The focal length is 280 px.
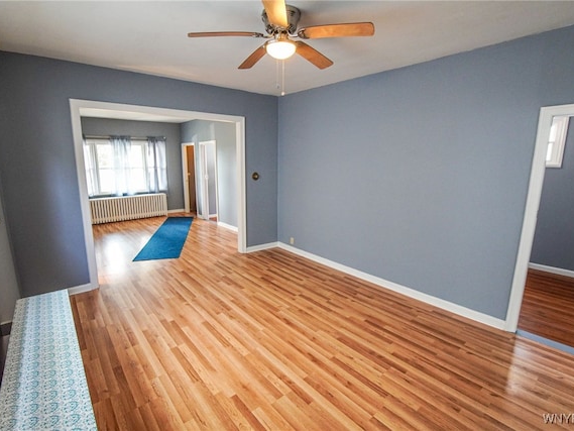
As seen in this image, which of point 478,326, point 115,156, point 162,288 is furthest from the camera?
point 115,156

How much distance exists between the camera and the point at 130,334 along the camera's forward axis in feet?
8.31

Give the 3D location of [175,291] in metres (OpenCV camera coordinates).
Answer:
(-1.39, 0.93, 3.39)

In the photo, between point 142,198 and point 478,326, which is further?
point 142,198

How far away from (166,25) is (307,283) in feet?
10.2

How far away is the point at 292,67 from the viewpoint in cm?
315

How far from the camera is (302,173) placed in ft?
15.0

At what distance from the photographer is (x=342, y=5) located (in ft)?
6.24

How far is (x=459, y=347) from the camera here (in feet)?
8.08

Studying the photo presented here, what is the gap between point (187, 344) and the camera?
2.42 meters

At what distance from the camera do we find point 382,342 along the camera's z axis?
2.51 m

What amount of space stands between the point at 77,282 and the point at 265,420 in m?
2.88

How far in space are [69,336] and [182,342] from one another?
87 centimetres

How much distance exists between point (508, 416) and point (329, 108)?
144 inches

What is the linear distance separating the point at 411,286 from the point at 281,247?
240 cm

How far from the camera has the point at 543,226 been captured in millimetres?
4236

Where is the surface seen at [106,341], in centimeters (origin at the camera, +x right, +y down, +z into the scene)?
(-160, 112, 242)

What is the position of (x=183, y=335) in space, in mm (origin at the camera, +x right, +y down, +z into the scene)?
(-963, 1110, 2542)

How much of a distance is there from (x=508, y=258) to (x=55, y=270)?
4.76 metres

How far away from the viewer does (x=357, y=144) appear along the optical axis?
3.72 meters

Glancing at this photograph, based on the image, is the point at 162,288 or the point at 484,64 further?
the point at 162,288

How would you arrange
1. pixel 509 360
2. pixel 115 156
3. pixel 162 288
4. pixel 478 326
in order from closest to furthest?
pixel 509 360, pixel 478 326, pixel 162 288, pixel 115 156

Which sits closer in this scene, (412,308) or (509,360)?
(509,360)
